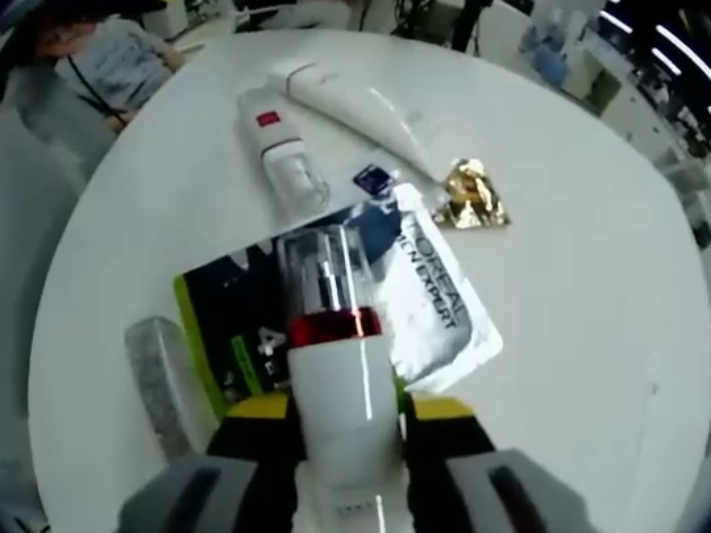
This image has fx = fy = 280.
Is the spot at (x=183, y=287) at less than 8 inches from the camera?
yes
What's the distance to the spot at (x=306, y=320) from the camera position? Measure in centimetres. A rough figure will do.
The spot at (x=306, y=320) sits about 10 centimetres away.
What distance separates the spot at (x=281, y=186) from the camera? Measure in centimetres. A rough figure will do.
I'd say 15 centimetres.
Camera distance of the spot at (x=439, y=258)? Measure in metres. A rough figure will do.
About 0.16 metres from the camera.
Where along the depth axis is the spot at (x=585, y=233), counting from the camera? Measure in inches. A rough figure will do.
It's roughly 7 inches from the lens.
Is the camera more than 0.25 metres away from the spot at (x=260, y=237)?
no
